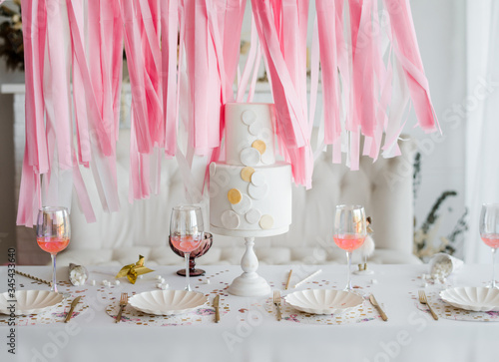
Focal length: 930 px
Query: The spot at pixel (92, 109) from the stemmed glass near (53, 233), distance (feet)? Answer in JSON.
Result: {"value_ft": 1.1}
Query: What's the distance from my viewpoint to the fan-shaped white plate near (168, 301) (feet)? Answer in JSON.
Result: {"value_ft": 7.4}
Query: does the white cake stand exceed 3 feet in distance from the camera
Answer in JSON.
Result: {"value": true}
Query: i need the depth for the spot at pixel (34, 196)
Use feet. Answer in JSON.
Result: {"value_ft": 8.0}
